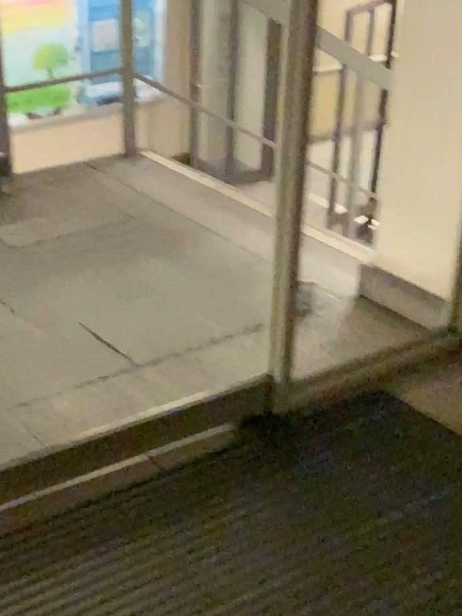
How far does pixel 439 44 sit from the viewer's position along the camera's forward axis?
2875 mm

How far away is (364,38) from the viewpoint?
3.25 meters

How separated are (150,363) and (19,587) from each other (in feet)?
3.11

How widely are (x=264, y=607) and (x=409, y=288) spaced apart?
137 cm

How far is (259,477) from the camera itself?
2.44 meters

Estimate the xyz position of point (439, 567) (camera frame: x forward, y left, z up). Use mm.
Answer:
(2178, -426, -532)

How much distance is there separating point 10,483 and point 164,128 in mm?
2383

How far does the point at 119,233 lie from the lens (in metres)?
3.74

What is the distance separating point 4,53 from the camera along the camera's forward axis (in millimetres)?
3975

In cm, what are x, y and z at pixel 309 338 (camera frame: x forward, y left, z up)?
(294, -21, -8)

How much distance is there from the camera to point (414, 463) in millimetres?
2521

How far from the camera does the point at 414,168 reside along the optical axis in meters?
3.04

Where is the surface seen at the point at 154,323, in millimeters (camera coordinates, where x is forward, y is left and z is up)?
(3116, 224, -45)

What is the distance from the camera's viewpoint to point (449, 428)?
8.73 feet

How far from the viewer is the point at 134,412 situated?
8.73ft
